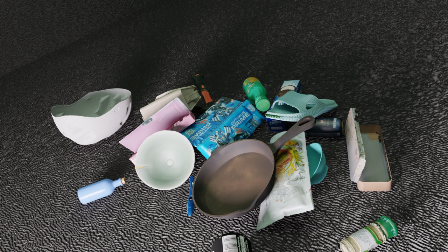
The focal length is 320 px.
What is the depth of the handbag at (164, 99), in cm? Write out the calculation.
Endpoints: (139, 110), (201, 96)
Real size ≈ 22.5 cm
Size in pixels = √((201 - 139)² + (110 - 96)²) = 64 px
Depth = focal length · real size / size in pixels = 320 · 22.5 / 64 = 112.5 cm
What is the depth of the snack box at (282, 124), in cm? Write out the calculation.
Endpoints: (294, 80), (273, 132)
Real size ≈ 18.2 cm
Size in pixels = √((294 - 273)² + (132 - 80)²) = 56 px
Depth = focal length · real size / size in pixels = 320 · 18.2 / 56 = 104.0 cm
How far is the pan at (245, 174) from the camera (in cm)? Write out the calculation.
Endpoints: (192, 202), (314, 118)
Real size ≈ 36.3 cm
Size in pixels = √((314 - 192)² + (202 - 118)²) = 148 px
Depth = focal length · real size / size in pixels = 320 · 36.3 / 148 = 78.5 cm
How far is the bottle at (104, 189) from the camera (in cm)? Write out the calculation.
Endpoints: (78, 197), (125, 180)
Real size ≈ 14.4 cm
Size in pixels = √((125 - 78)² + (197 - 180)²) = 50 px
Depth = focal length · real size / size in pixels = 320 · 14.4 / 50 = 92.2 cm
